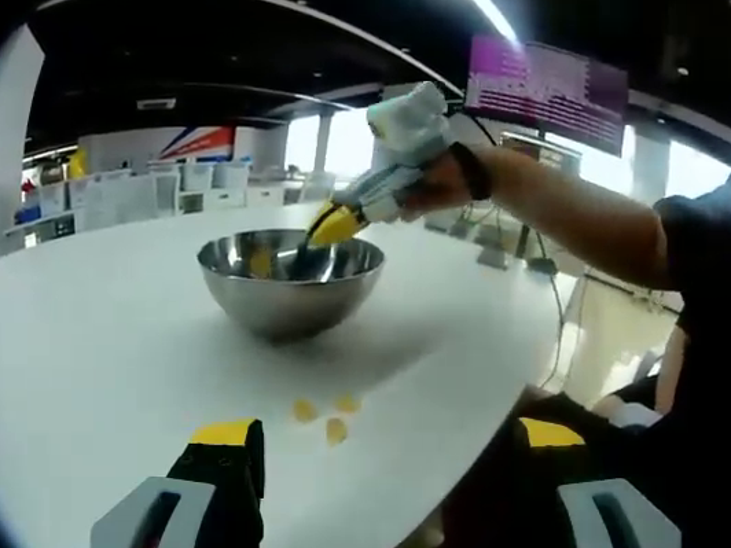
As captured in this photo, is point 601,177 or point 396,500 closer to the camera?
point 396,500

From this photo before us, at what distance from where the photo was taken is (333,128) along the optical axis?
5397 millimetres

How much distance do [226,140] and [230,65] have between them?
9.775 feet

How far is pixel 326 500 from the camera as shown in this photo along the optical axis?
13.1 cm

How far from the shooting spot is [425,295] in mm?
445

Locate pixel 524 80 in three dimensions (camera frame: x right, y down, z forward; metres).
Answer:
(0.529, -0.681, 0.728)

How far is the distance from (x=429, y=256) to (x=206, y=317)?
51.0cm

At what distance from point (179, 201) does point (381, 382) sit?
239.0 centimetres

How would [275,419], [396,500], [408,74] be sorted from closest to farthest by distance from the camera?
[396,500] → [275,419] → [408,74]

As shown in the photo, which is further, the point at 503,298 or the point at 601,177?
the point at 601,177

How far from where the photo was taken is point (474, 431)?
19.0 centimetres

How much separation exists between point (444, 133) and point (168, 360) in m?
0.348

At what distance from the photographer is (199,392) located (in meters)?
0.198

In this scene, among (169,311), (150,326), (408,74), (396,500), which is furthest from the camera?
(408,74)

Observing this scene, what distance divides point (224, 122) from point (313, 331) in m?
7.421

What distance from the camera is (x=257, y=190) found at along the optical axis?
2437mm

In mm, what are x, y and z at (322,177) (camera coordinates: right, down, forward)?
(-447, -973, 2822)

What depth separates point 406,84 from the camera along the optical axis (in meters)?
3.964

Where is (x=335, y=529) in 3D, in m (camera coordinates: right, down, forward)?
(-0.020, 0.139, 0.113)

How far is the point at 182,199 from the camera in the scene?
1.982 meters

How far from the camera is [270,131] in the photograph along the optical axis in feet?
19.530

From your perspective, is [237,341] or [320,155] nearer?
[237,341]

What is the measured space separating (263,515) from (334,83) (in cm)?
541.8
